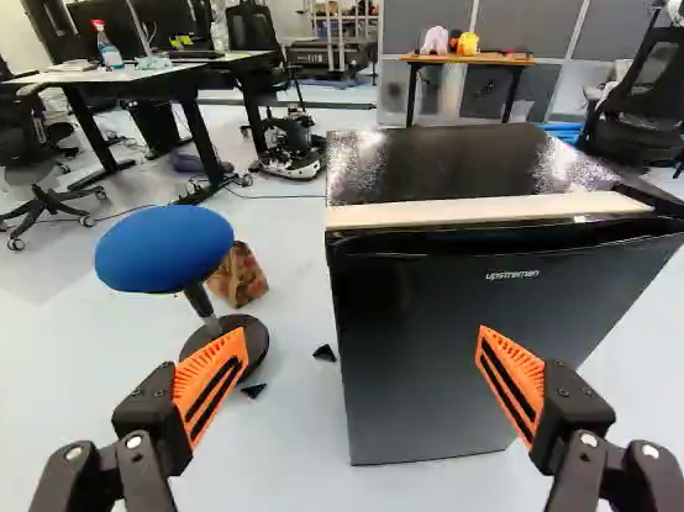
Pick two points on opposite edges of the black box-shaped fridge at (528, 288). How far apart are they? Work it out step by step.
Actual size ≈ 44.4 cm
Edge pixels: (334, 298), (650, 282)
Apparent size = √((650 − 334)² + (298 − 282)²) = 316 px
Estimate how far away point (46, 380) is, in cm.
105.2
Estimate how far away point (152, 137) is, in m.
2.818
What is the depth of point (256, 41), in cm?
208.2
